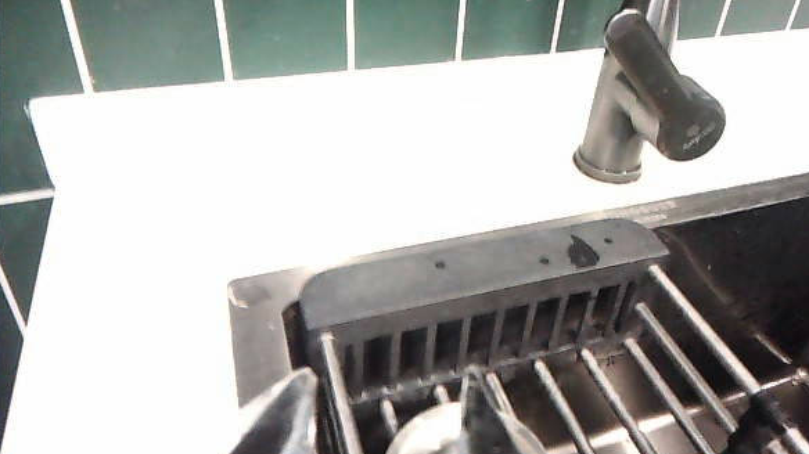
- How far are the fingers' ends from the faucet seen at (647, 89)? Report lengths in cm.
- The straight-line distance between the gripper tips and the faucet seen at (647, 89) is 28.8 cm.
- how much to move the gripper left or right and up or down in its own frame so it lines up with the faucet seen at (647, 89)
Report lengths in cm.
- In the gripper's own frame, pointing the fingers straight at the faucet seen at (647, 89) calls for a shift of 11.6 cm to the right and 6.3 cm down.
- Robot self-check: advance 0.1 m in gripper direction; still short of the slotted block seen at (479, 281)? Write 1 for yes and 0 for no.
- 1
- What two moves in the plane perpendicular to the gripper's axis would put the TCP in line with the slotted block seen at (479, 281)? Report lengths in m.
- To center the slotted block seen at (479, 281) on the tool axis, the gripper moves 0.024 m to the right and 0.148 m down.
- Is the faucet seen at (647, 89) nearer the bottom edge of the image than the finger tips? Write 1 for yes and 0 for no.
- 0.
